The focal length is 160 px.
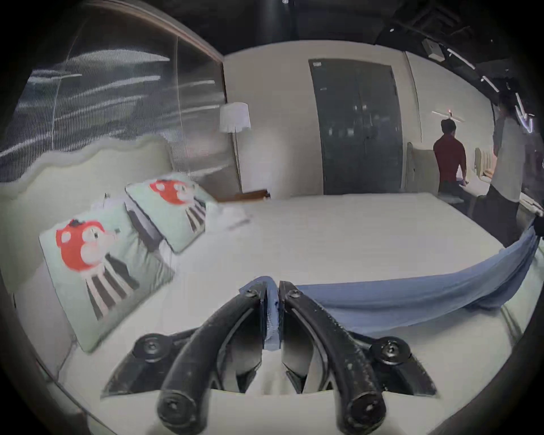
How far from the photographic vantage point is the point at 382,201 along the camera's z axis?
0.77 meters

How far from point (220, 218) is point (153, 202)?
319 mm

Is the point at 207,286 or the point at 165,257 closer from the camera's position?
the point at 207,286

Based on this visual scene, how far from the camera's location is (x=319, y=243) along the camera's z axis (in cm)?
51.4

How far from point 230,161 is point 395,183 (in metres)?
2.70

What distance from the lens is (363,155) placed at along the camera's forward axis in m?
2.12

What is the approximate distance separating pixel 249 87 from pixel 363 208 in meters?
2.46

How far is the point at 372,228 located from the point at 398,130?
253.1cm

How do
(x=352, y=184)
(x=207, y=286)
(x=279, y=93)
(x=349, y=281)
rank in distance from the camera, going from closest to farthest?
(x=349, y=281), (x=207, y=286), (x=279, y=93), (x=352, y=184)

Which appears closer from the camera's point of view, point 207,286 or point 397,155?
point 207,286

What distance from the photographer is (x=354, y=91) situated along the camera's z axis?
172.5cm

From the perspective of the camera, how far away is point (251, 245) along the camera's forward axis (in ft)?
1.85

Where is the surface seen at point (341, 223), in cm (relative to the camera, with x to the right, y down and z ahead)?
(28.4, 2.2, 62.0)

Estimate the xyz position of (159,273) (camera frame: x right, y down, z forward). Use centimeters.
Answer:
(-33.8, 16.9, 39.2)

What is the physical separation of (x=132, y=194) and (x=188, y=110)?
1306 mm

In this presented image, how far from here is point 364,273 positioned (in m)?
0.36

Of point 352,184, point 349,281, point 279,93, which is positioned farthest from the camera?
point 352,184

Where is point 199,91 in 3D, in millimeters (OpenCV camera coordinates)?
(-880, -1523, 1420)

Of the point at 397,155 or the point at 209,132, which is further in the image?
the point at 397,155

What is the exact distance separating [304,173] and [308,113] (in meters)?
0.93

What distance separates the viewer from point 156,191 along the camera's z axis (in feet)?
1.93

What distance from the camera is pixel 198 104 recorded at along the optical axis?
145.3 cm

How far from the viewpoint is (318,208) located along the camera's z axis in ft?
2.65
